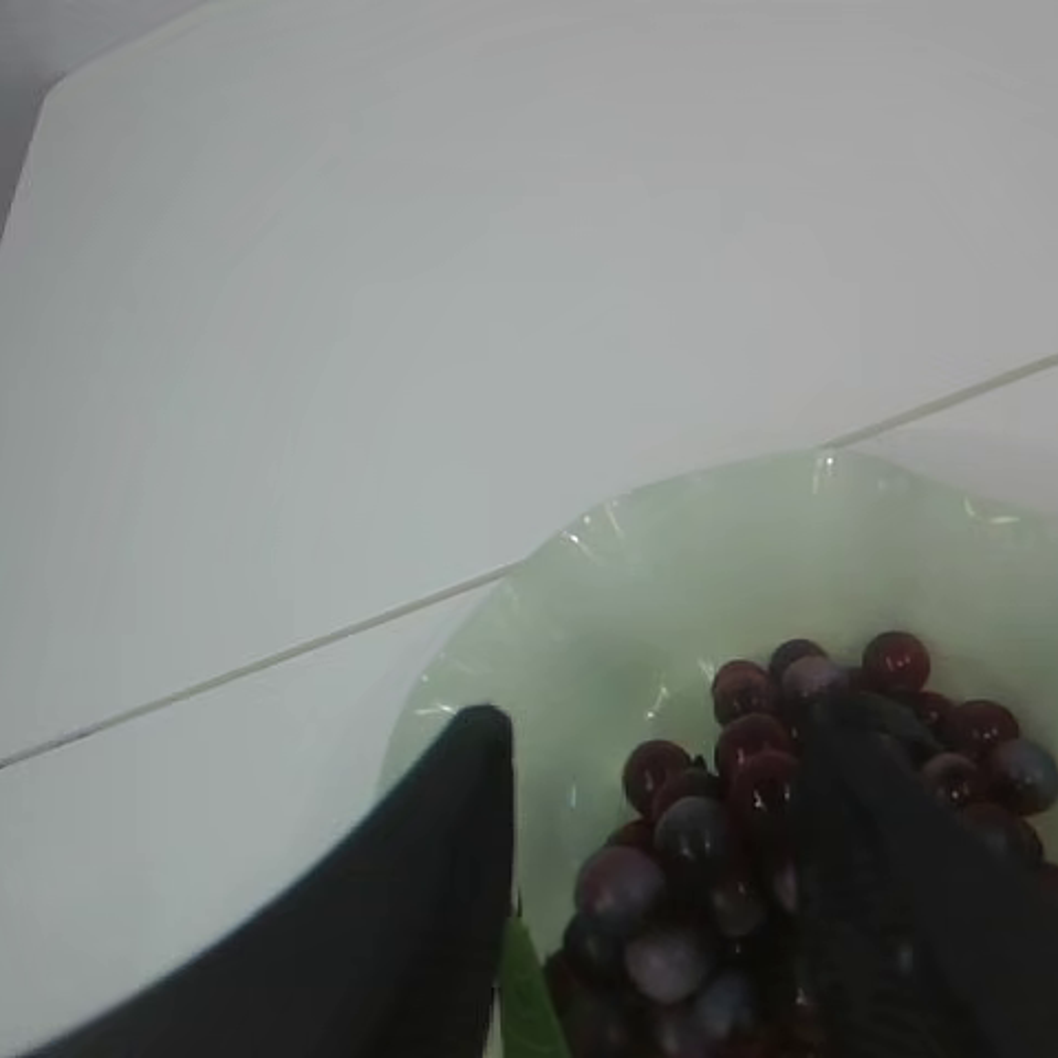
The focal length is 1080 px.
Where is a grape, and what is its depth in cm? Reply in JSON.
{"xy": [660, 759], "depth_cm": 26.5}
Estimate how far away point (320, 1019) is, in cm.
6.5
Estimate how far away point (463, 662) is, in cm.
32.7
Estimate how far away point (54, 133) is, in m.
0.776
